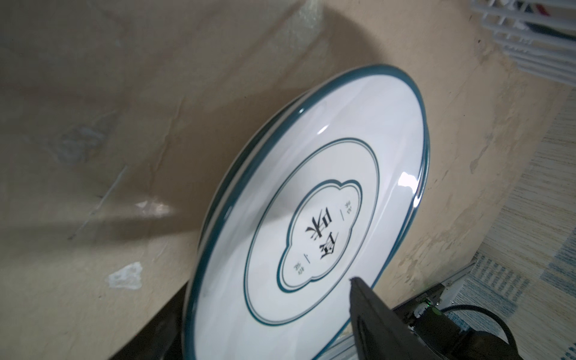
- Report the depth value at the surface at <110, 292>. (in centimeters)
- 10.8 centimeters
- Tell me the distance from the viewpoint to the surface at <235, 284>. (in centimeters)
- 10.3 centimeters
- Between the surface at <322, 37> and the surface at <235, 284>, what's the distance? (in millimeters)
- 133 millimeters
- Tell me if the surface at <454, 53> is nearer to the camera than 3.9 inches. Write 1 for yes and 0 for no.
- 0
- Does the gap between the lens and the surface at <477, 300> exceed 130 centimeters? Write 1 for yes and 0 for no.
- 0
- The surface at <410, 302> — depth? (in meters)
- 0.378 meters
